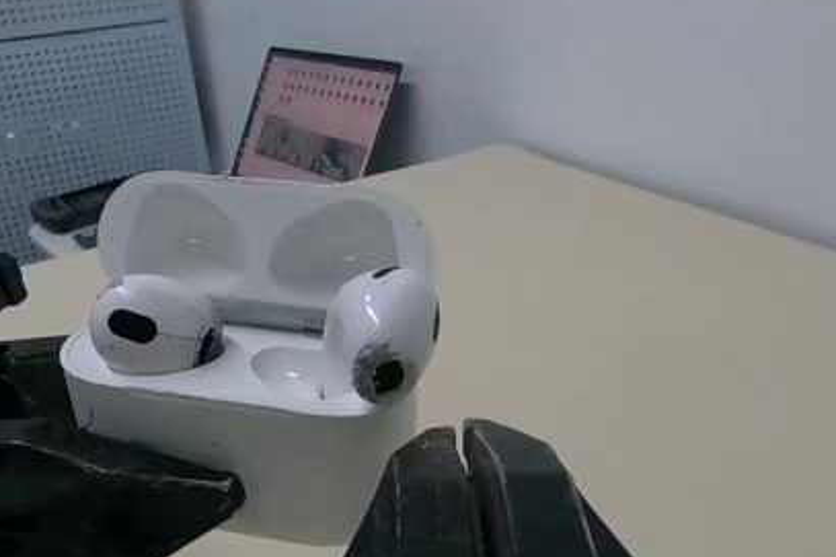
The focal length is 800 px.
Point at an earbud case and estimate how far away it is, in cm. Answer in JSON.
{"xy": [272, 249], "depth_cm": 13.2}
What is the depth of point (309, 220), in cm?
13.1
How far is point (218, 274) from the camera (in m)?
0.134
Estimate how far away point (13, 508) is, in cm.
11.9
